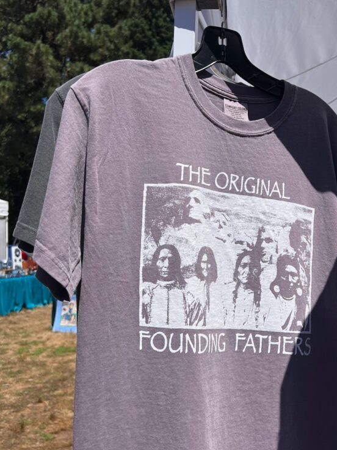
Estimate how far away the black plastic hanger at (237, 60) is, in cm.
132.6
